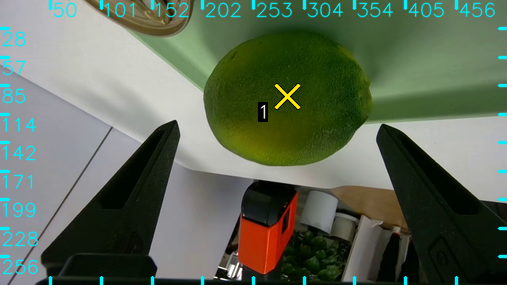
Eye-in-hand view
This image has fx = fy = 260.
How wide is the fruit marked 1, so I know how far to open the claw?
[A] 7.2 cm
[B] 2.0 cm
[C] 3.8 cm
A
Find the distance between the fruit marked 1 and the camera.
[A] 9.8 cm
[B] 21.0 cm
A
